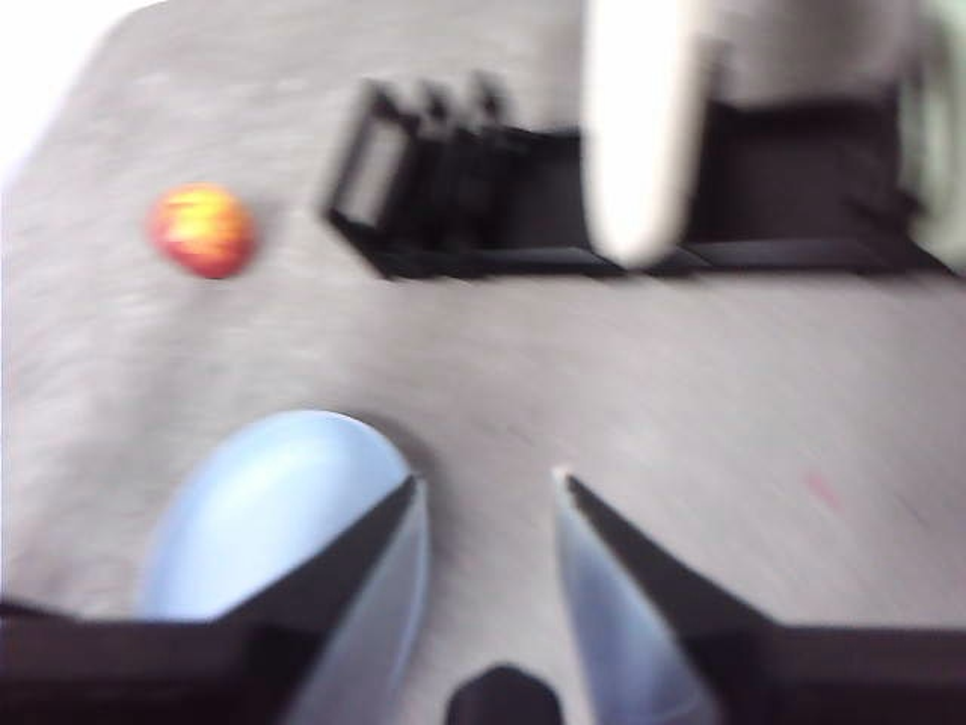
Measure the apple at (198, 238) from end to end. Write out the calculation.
Real size: about 7.3 cm
Edge pixels: (180, 266), (229, 192)
Size in the image = sqrt((229 - 180)^2 + (266 - 192)^2) = 89 px
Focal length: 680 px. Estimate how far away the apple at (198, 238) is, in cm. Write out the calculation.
Distance = focal length * real size / size in the image = 680 * 7.3 / 89 = 55.8 cm
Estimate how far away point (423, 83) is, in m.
0.584
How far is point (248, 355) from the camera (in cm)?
52.4
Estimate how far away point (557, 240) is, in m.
0.445
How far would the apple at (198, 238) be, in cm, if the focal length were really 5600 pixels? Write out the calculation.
Distance = focal length * real size / size in the image = 5600 * 7.3 / 89 = 459.3 cm
